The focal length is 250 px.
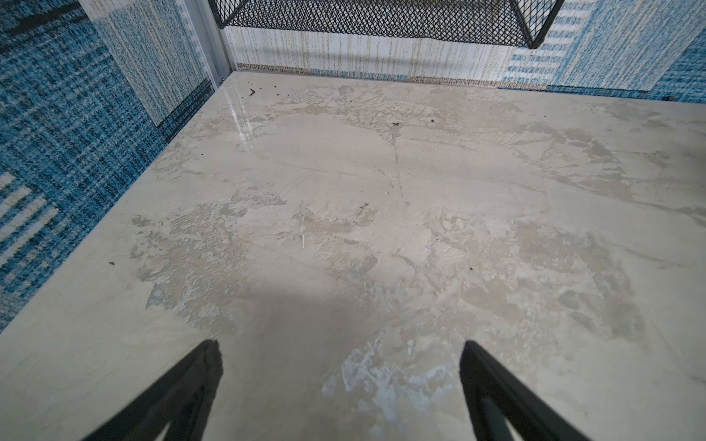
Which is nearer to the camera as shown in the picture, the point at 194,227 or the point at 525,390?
the point at 525,390

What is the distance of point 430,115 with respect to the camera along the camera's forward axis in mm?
310

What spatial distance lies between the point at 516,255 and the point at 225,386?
221 millimetres

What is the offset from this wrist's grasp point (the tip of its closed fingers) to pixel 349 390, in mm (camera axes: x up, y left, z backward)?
(-46, -4, -49)

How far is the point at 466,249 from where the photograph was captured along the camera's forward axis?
19.7cm

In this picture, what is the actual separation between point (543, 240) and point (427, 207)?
0.306ft

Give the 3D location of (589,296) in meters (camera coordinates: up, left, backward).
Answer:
(-0.054, -0.175, -0.174)

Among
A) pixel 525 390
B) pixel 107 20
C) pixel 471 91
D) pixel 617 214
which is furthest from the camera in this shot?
pixel 471 91

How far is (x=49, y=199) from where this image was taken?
224 millimetres

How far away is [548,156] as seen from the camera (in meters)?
0.261

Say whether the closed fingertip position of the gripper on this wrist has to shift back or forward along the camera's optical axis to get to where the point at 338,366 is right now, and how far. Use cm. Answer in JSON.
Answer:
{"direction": "forward", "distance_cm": 5.6}

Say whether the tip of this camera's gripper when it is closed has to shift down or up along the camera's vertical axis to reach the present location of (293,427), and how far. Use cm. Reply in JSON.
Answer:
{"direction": "down", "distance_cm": 5.9}

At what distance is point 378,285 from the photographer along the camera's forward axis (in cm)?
18.1

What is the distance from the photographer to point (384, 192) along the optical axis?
9.26 inches

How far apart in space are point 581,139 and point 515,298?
224 millimetres

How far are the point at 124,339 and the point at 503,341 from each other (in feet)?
0.812

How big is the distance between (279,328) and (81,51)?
1.006 ft

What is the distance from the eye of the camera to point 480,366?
0.283ft

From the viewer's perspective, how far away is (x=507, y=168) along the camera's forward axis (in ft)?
0.824

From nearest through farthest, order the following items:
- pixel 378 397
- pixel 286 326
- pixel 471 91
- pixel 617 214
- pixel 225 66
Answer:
pixel 378 397 < pixel 286 326 < pixel 617 214 < pixel 471 91 < pixel 225 66

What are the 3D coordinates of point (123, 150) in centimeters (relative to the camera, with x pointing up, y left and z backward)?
(6.9, 25.0, -28.3)

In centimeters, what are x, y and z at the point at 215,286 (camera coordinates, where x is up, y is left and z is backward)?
(-5.0, 9.4, -18.3)

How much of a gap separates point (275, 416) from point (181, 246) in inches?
5.56

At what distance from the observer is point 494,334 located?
0.526 ft

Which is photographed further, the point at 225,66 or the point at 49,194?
the point at 225,66

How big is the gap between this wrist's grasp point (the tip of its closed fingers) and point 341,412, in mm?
69
